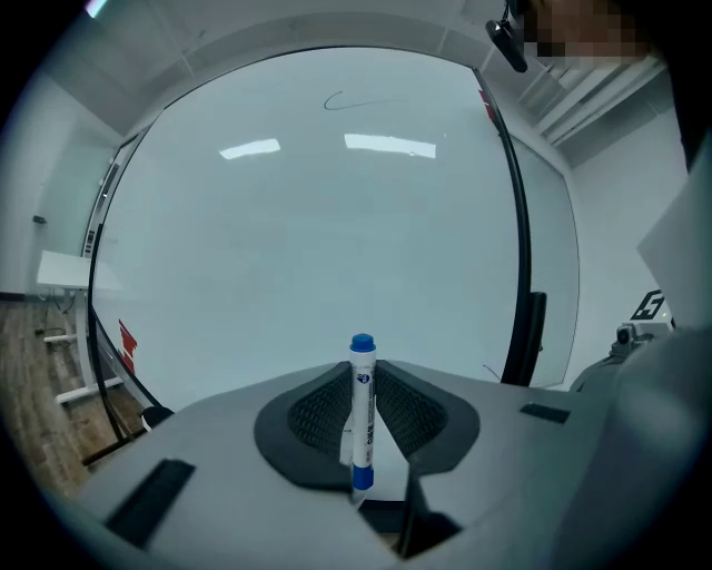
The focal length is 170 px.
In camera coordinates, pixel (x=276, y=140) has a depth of 173 millimeters.
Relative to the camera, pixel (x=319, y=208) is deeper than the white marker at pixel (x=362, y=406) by 59 millimeters.
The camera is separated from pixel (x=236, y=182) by 170 millimeters.
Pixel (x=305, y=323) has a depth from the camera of 156 millimeters.
